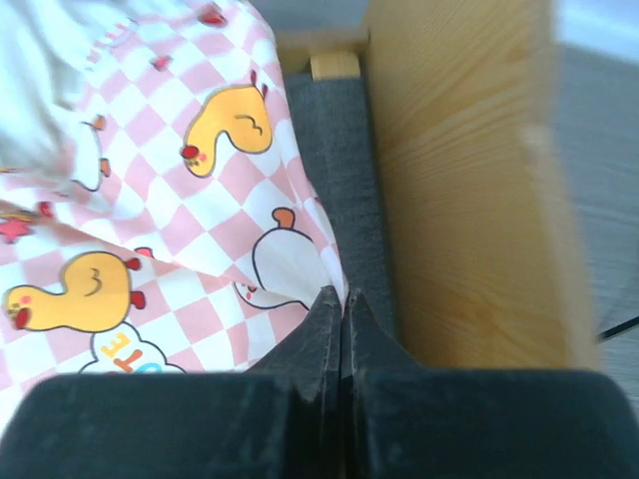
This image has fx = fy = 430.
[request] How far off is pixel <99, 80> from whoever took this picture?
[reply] About 22.0cm.
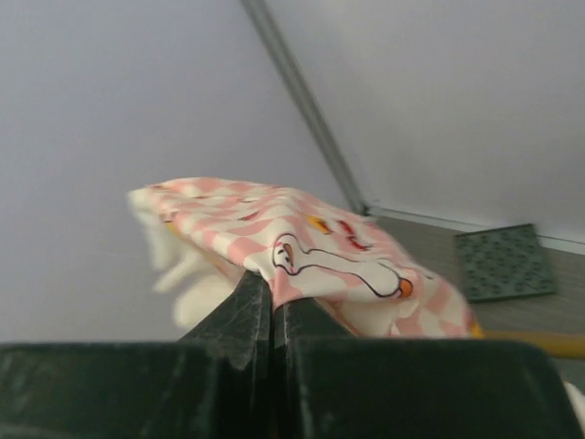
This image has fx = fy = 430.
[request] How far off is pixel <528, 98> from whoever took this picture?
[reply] About 54.9cm.
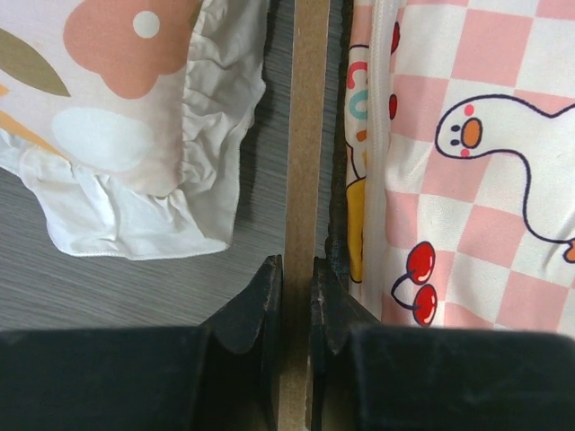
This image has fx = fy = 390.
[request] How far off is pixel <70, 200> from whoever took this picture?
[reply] About 20.6cm.
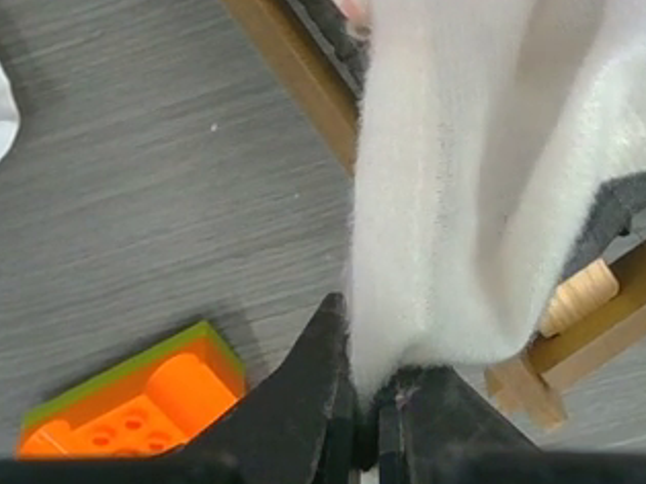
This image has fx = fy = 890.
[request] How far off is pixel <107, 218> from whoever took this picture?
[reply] About 39.6cm.
